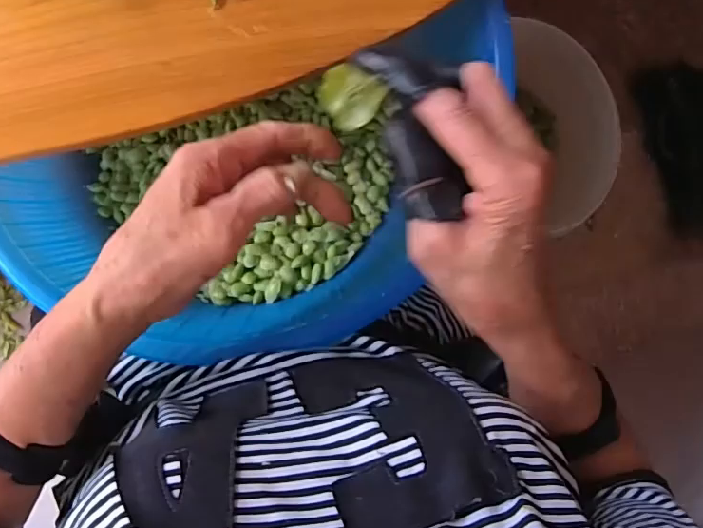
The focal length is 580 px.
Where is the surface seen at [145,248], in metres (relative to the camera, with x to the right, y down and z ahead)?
(-0.092, -0.006, 0.251)

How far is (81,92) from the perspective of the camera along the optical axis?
0.292 m

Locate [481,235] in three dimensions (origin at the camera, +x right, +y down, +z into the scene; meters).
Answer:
(0.056, -0.011, 0.247)

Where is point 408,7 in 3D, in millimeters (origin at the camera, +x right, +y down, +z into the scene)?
(38, -146, 316)

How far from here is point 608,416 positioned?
1.086ft

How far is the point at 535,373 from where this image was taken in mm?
288

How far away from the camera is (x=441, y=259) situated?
0.255 metres

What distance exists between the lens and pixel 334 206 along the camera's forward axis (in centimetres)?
31.5

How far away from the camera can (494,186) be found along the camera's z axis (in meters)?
0.240

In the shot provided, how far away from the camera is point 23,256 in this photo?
1.175ft

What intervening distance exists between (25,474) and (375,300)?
0.788 feet

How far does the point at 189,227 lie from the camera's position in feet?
0.829

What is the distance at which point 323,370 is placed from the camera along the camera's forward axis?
323 mm

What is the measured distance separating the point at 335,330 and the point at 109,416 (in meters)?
0.169
